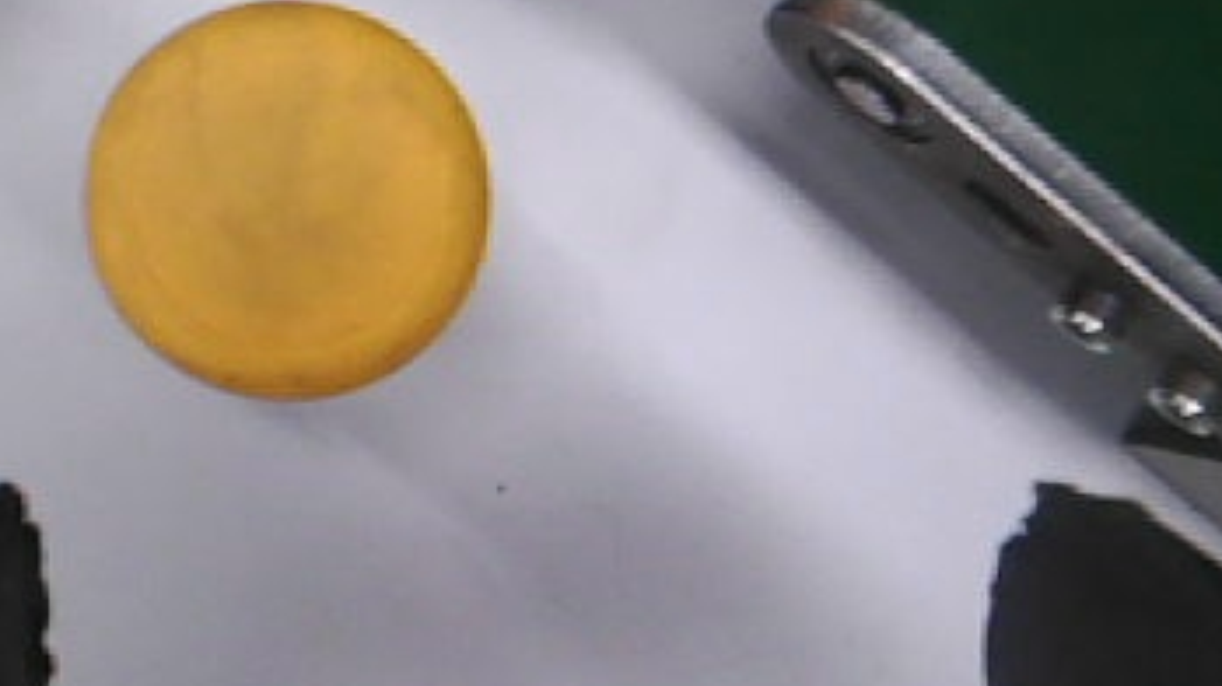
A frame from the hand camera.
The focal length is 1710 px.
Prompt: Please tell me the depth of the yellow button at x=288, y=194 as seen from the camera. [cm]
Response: 16.0 centimetres

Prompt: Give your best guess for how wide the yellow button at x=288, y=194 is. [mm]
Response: 38 millimetres

